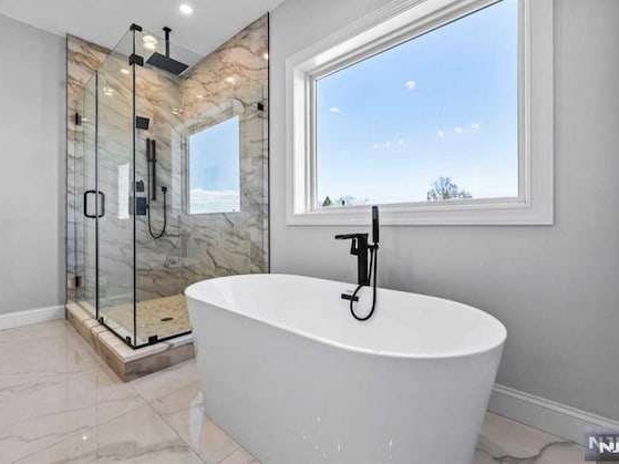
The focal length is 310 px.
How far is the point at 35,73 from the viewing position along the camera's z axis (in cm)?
285

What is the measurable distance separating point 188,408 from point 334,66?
2397mm

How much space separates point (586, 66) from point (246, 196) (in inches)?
90.0

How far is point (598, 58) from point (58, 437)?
2756 mm

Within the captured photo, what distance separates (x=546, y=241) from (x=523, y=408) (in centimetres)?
77

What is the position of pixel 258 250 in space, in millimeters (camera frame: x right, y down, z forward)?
(-434, 160, 2633)

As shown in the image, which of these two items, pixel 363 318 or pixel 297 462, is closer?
pixel 297 462

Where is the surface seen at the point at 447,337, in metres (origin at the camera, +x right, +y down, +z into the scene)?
(0.60, 0.45, 1.32)

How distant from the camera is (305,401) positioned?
1.03 metres

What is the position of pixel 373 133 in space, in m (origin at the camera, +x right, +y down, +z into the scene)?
(0.45, -0.69, 2.15)

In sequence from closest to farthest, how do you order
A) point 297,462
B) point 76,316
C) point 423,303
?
1. point 297,462
2. point 423,303
3. point 76,316

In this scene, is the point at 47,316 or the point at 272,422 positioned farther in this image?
the point at 47,316

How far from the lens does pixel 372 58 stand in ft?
7.04

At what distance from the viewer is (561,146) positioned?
4.26ft

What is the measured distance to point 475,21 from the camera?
1.69 meters

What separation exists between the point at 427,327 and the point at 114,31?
364cm

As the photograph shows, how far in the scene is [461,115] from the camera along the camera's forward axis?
5.75 feet

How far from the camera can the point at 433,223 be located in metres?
1.64

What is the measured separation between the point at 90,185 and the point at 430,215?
2.94 metres

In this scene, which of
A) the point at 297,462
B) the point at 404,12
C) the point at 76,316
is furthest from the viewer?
the point at 76,316

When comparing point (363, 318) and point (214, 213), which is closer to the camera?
point (363, 318)

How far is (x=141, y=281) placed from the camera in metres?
2.53

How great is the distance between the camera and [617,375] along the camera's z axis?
121 centimetres
